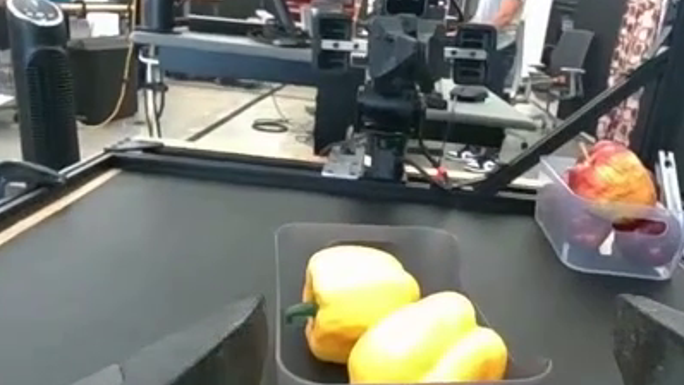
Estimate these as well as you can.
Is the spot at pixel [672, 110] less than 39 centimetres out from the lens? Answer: no
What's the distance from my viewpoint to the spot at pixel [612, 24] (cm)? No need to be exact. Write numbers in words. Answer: five hundred sixty-one centimetres
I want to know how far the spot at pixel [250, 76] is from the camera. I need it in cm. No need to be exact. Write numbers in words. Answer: one hundred ten centimetres
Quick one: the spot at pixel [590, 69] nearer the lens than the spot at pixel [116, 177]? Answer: no
